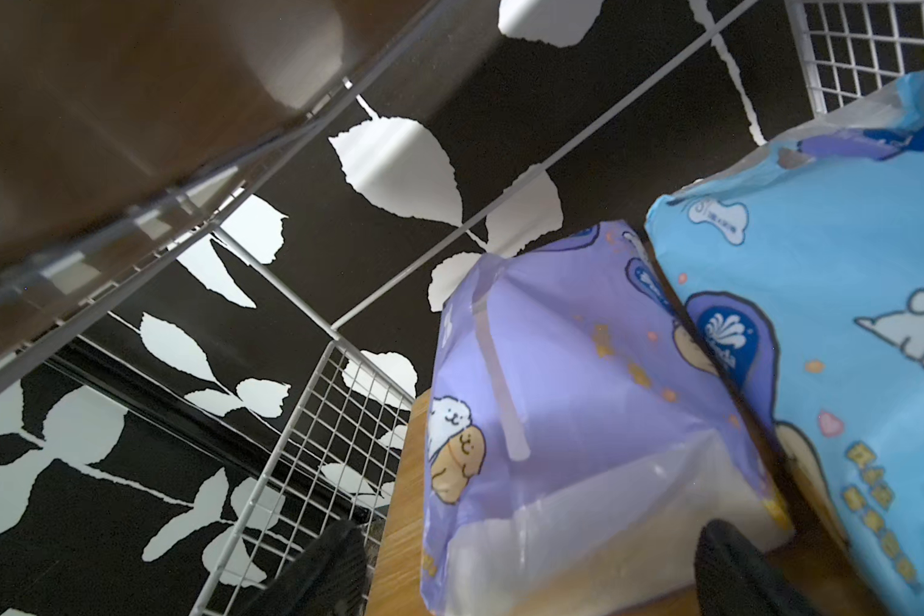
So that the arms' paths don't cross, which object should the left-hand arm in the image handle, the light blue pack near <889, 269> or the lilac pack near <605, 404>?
The lilac pack
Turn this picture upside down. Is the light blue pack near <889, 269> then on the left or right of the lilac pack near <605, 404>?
Left
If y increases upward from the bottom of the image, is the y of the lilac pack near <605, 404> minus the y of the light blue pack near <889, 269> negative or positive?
Negative
